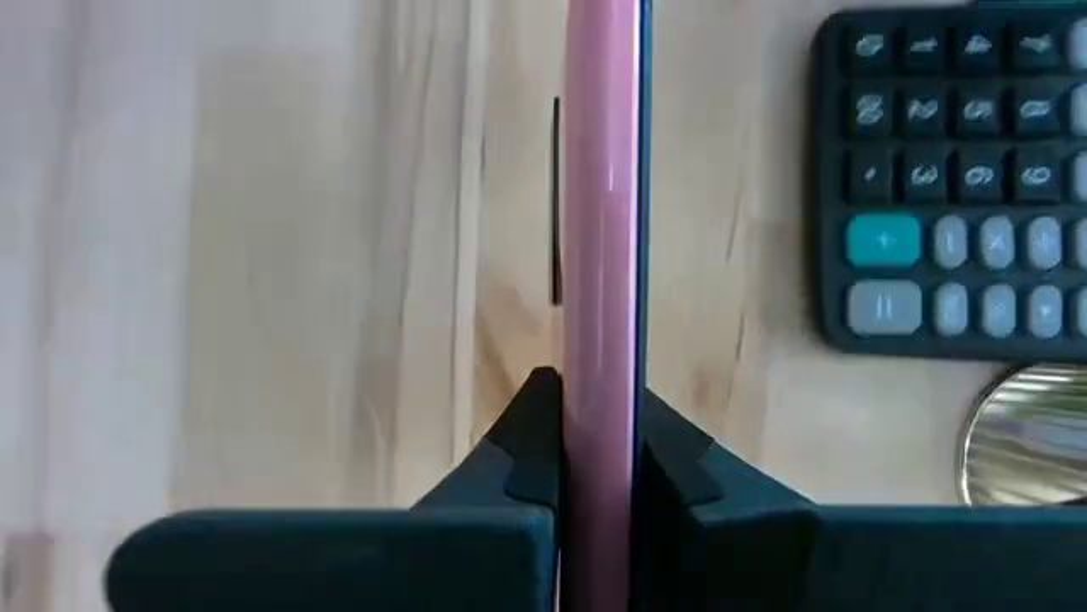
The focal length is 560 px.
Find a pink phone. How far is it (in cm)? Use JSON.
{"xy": [605, 99], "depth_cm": 6.8}
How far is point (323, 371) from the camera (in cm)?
18.1
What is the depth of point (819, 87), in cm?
18.7
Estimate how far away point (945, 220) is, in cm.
17.6
